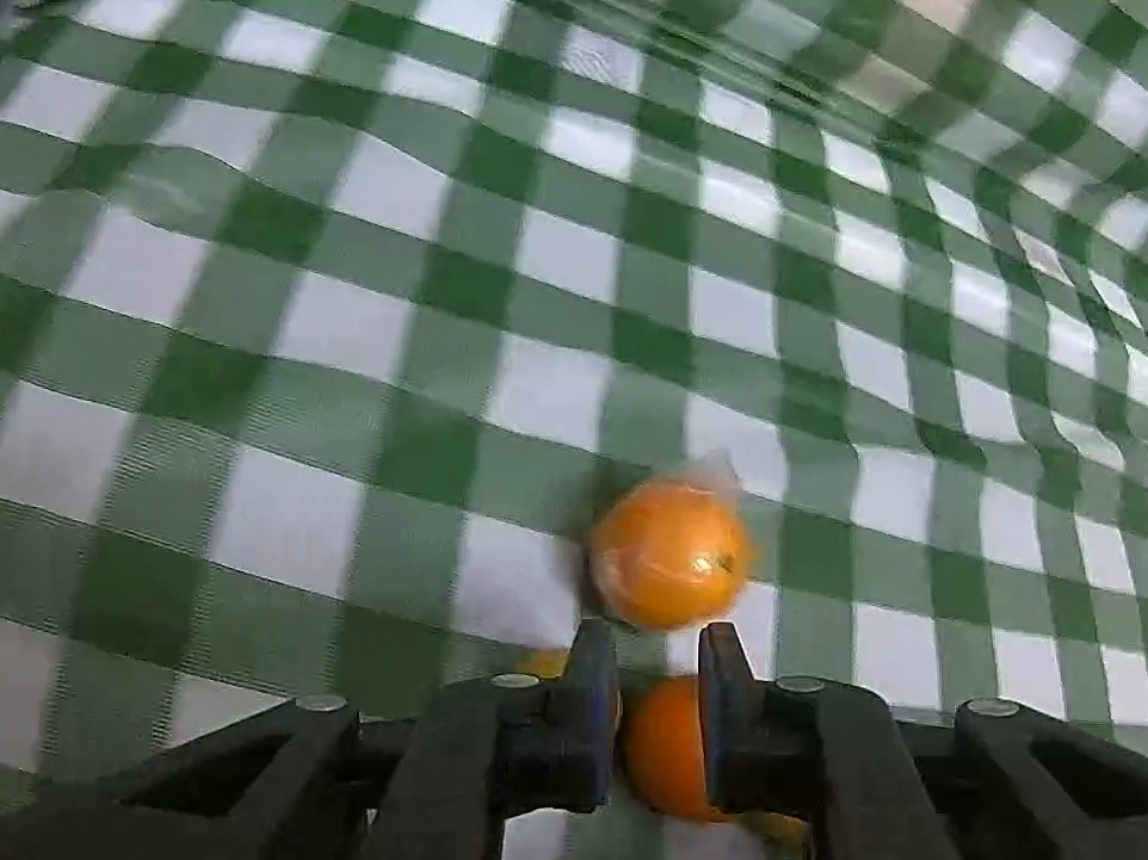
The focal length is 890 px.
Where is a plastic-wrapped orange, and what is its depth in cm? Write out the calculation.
Position in the image: (671, 555)
Endpoints: (594, 579), (744, 526)
Span in pixels = sqrt((744 - 594)^2 + (579 - 526)^2) = 159 px
Actual span ≈ 4.0 cm
Depth = focal length * actual span / span in pixels = 890 * 4.0 / 159 = 22.4 cm
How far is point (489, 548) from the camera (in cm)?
22.3
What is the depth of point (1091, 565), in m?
0.332
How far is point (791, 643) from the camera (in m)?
0.254
